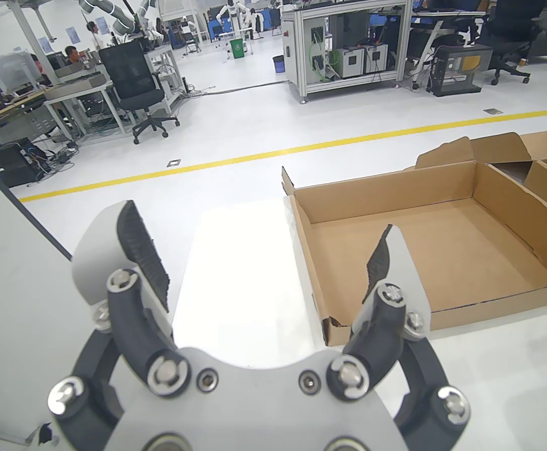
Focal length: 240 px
Q1. I want to know how far pixel <451, 376> is from the camera. Round it. Reply in plain English.
A1. Its depth is about 24 centimeters.

Q2. distance camera pixel <220, 374>
Round it. Reply in plain English.
A2. Looks like 6 centimeters.

Q3. Please estimate how far pixel <451, 376> lies from pixel <177, 151>. Round it. Reply in plain English.
A3. It's about 258 centimeters.

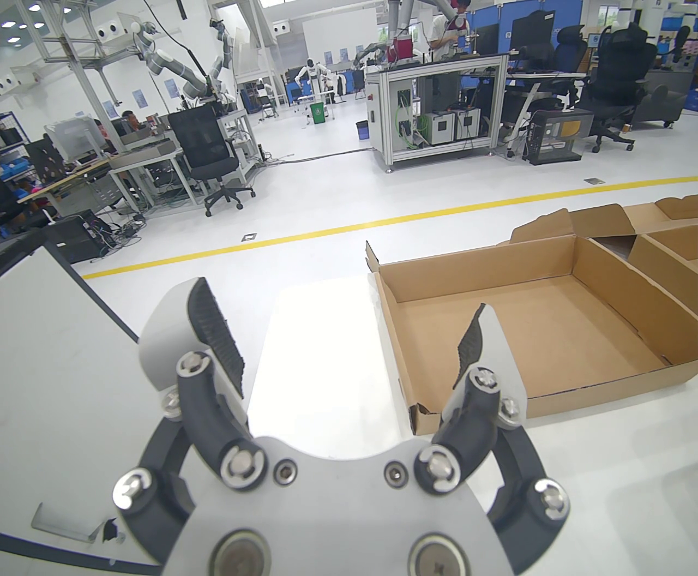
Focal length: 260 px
Q4. I want to know how far pixel <244, 208> is from the camera. Round it. Reply in plain English.
A4. Its depth is about 283 centimeters.

Q5. distance camera pixel <494, 260>
Round it. Reply in plain English.
A5. Looks like 40 centimeters.

Q6. Please estimate how far pixel <404, 56> lies from pixel <494, 260>. Round it. Reply in plain English.
A6. It's about 318 centimeters.

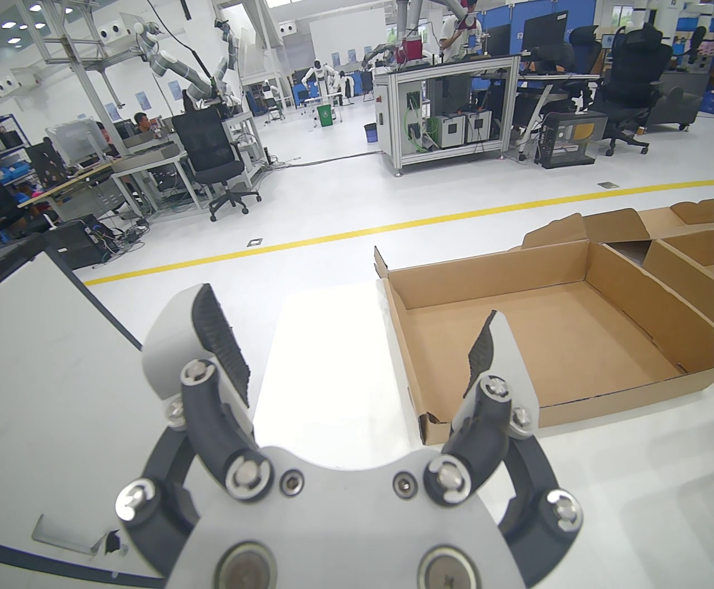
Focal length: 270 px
Q7. I want to know how far pixel <208, 35> is from the camera. Round it. Reply in plain English.
A7. Its depth is about 365 centimeters.

Q8. distance camera pixel <112, 212>
Round it. Reply in plain English.
A8. Looks like 364 centimeters.

Q9. Please estimate how far pixel <208, 35> lies from pixel <631, 166>. Round it. Reply in plain English.
A9. It's about 560 centimeters.

